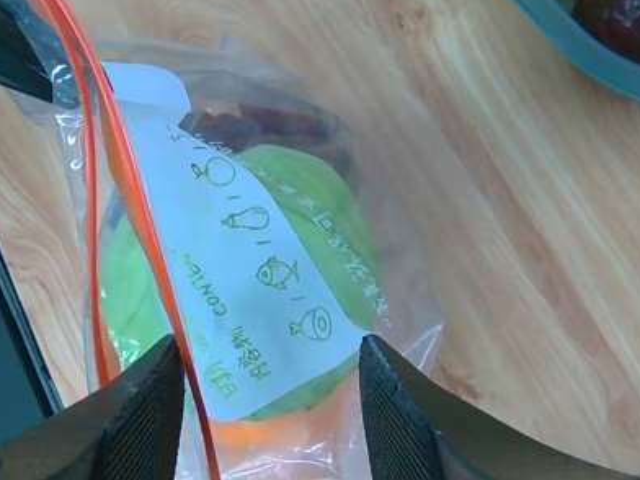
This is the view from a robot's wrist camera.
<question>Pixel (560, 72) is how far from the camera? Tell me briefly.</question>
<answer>32.5 cm or so.</answer>
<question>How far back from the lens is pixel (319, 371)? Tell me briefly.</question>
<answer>Looks like 17.7 cm.</answer>
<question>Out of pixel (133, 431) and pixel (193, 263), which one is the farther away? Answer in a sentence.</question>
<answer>Pixel (193, 263) is the more distant one.</answer>
